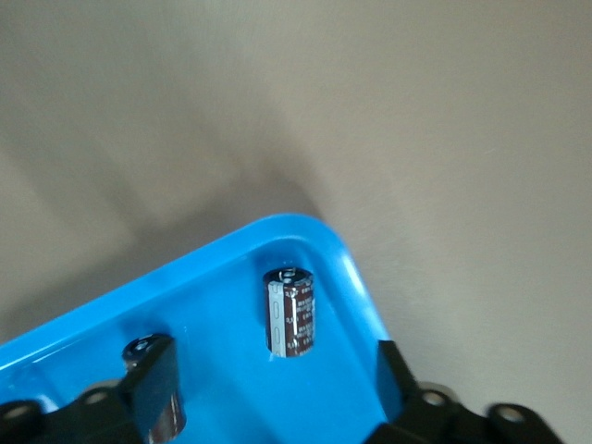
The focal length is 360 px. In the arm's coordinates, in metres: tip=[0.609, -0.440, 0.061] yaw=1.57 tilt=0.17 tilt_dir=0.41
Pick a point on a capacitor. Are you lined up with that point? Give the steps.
Capacitor: pixel (289, 286)
Where the gripper would land: (275, 317)
Error right in the picture ~ 0.009 m
Error up in the picture ~ 0.019 m
Picture right, in the arm's axes = (cos(yaw), sin(yaw)) = (cos(1.57), sin(1.57)) = (0.001, 1.000)
Picture up, in the arm's axes = (-sin(yaw), cos(yaw)) = (-1.000, 0.001)
Move = error right * picture right + error up * picture up = 0.009 * (0.001, 1.000) + 0.019 * (-1.000, 0.001) = (-0.019, 0.009) m
Target = tip + move = (0.609, -0.440) + (-0.019, 0.009) = (0.590, -0.431) m
Distance to move = sqrt((-0.019)**2 + 0.009**2) = 0.021 m
Lined up (within 0.02 m)? 0.021 >= 0.02, so no
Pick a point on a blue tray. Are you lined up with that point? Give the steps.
Blue tray: pixel (245, 395)
Where the gripper would land: (275, 317)
Error right in the picture ~ -0.023 m
Error up in the picture ~ -0.070 m
Picture right, in the arm's axes = (cos(yaw), sin(yaw)) = (cos(1.57), sin(1.57)) = (0.001, 1.000)
Picture up, in the arm's axes = (-sin(yaw), cos(yaw)) = (-1.000, 0.001)
Move = error right * picture right + error up * picture up = -0.023 * (0.001, 1.000) + (-0.070) * (-1.000, 0.001) = (0.070, -0.023) m
Target = tip + move = (0.609, -0.440) + (0.070, -0.023) = (0.679, -0.463) m
Distance to move = sqrt(0.070**2 + (-0.023)**2) = 0.074 m
Lined up (within 0.02 m)? 0.074 >= 0.02, so no
